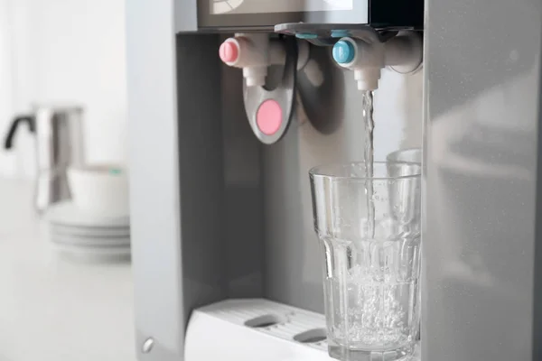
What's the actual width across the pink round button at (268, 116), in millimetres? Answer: 24 mm
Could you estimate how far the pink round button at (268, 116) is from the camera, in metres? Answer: 0.912 m
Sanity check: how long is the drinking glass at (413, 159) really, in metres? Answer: 0.123 m
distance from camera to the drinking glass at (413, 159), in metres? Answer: 0.865 m
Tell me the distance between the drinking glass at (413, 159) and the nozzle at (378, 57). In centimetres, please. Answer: 8.4 cm
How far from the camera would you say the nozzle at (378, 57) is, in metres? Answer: 0.814 m
